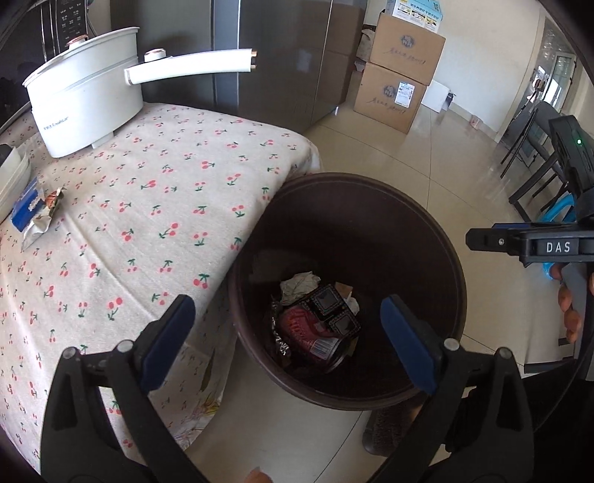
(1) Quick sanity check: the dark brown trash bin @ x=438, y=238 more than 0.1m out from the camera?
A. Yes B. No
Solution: A
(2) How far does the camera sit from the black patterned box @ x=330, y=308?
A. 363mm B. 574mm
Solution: A
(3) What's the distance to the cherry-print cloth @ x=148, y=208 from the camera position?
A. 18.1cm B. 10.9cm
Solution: A
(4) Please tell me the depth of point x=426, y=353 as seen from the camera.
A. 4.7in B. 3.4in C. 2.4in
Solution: C
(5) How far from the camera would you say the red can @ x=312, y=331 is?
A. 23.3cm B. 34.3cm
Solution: B
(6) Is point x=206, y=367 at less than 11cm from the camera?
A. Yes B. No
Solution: B
